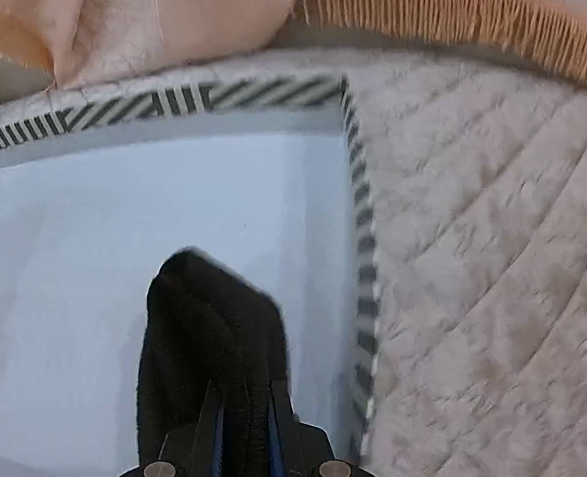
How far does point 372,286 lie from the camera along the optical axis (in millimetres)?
127

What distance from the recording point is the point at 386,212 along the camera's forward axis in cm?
19.3

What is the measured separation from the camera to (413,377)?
143mm

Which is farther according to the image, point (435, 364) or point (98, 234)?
point (98, 234)

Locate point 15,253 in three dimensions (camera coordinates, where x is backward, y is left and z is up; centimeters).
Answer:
(-19.7, 16.4, -0.4)

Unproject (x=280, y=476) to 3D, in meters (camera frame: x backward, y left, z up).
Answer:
(-0.071, 0.001, -0.048)

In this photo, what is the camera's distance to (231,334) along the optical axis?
11.9cm

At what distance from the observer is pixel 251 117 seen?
0.232 meters

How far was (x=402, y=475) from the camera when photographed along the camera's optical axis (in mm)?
121

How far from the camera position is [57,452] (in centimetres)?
12.8

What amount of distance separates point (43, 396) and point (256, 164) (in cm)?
16.0

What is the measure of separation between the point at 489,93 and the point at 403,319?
7.64 inches

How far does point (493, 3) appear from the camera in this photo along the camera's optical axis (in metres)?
0.233

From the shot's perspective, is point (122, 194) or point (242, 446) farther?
point (122, 194)

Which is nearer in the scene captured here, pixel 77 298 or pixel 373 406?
pixel 373 406

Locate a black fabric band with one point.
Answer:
(208,326)

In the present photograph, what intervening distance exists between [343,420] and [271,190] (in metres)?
0.119
